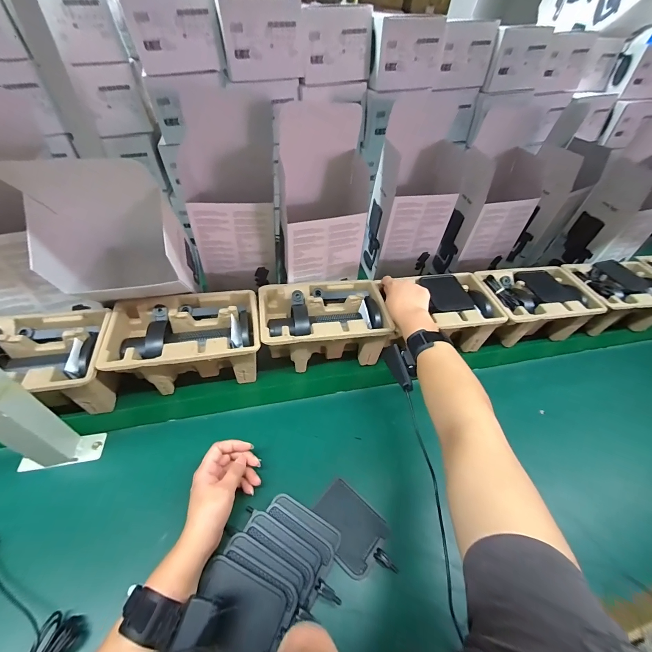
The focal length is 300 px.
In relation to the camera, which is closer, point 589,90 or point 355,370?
point 355,370

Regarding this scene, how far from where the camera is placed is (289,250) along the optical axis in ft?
1.749

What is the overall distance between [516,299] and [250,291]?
20.67 inches

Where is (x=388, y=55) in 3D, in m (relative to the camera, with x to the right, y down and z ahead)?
(0.128, -0.558, 0.627)

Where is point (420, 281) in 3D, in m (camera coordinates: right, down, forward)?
(0.195, -0.092, 0.624)

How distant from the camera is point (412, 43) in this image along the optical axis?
62.9 cm

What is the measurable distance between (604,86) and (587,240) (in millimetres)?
530

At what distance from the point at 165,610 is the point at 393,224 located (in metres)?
0.674

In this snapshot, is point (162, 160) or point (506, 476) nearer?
point (506, 476)

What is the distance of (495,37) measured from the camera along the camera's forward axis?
0.690 metres

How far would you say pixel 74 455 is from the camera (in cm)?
42.9

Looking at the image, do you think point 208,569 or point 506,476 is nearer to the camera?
point 506,476

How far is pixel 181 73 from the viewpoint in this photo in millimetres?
577

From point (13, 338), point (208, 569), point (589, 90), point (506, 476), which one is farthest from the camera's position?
point (589, 90)

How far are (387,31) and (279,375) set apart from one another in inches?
27.73

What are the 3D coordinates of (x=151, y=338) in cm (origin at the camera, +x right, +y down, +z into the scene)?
(-27.2, 1.9, 47.4)

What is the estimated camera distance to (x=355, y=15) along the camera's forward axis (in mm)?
593

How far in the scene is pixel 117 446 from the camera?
1.510ft

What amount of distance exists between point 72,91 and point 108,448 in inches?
25.30

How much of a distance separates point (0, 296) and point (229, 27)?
584 millimetres

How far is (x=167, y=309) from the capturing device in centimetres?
51.5

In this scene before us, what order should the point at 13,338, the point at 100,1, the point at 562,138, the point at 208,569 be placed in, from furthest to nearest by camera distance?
the point at 562,138 > the point at 100,1 > the point at 13,338 > the point at 208,569

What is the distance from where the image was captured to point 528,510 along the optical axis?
0.269 metres
